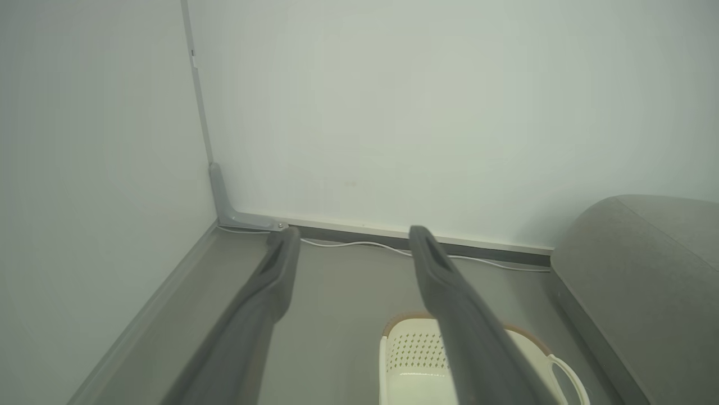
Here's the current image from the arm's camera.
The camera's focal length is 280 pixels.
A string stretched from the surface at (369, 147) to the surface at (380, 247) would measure 33 cm.
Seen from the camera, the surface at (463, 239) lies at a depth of 86 cm.
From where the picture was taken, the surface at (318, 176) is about 78 cm away.
